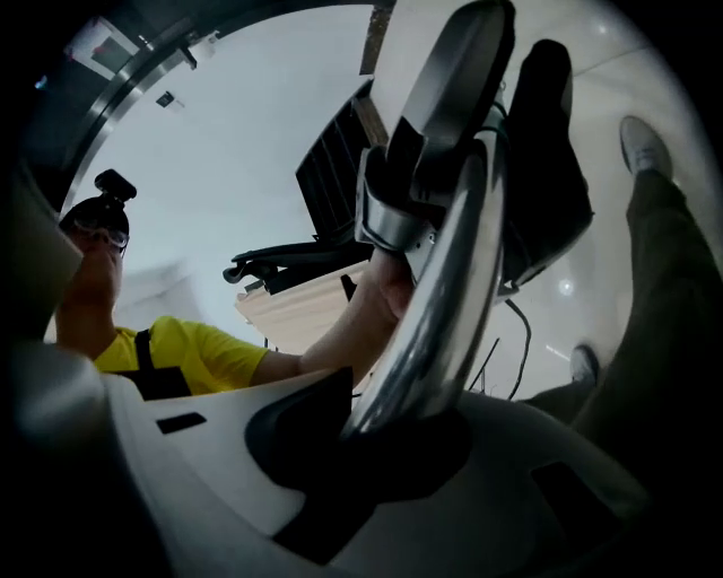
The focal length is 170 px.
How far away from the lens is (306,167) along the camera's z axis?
4.880 feet

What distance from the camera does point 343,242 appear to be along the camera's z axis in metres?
0.579

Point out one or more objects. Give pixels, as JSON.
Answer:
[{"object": "steel mop handle", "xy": [447, 304]}]

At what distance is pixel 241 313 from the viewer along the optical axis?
1.325 m
